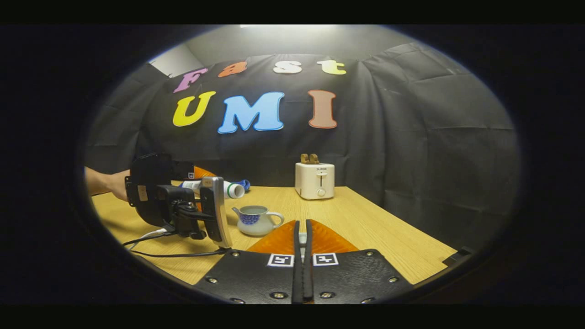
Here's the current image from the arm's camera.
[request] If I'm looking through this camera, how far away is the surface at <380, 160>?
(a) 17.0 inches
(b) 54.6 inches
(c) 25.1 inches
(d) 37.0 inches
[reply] (c)
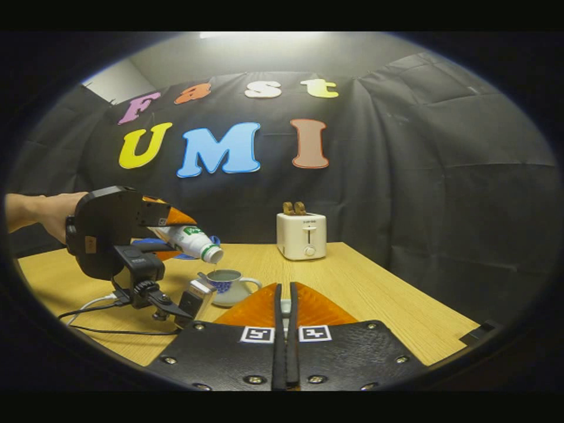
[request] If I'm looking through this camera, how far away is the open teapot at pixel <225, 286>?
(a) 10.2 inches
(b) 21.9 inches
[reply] (a)
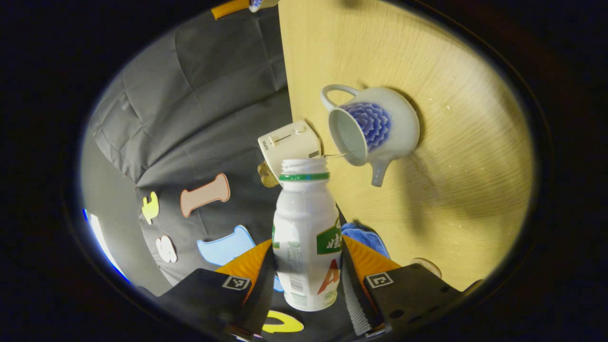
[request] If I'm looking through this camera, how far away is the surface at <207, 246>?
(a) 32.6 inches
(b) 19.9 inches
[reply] (b)
